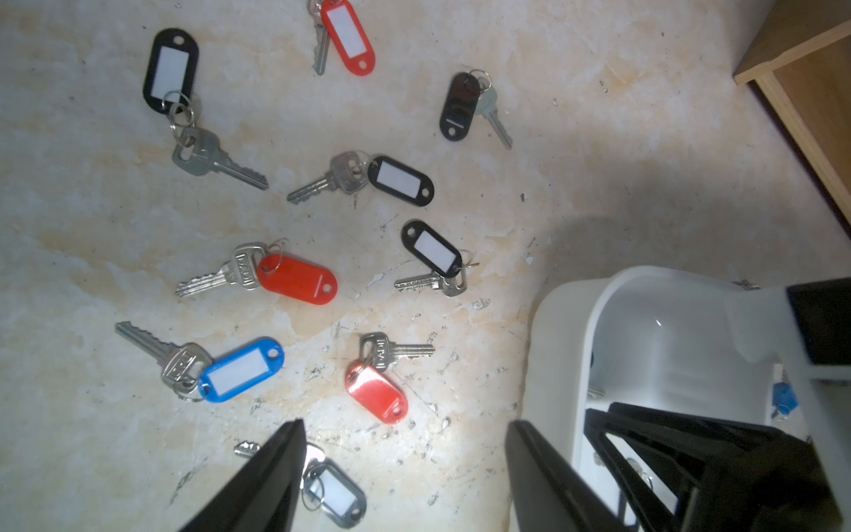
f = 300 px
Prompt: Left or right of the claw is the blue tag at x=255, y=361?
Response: left

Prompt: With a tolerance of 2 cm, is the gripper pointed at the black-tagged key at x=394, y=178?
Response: nope

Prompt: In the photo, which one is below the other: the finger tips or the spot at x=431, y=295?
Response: the finger tips

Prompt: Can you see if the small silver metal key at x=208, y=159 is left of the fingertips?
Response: yep

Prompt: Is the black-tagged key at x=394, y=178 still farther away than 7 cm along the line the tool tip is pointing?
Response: yep

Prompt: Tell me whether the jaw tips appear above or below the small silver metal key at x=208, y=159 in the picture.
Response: below

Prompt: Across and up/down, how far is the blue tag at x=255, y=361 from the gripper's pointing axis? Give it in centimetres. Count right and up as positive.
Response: -9.7, -4.1

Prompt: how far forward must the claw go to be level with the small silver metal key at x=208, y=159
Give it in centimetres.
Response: 12.3

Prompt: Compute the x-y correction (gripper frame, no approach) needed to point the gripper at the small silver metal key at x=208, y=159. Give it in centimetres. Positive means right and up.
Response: -12.3, 6.1

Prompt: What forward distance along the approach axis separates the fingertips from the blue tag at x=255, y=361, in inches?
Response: 2.9

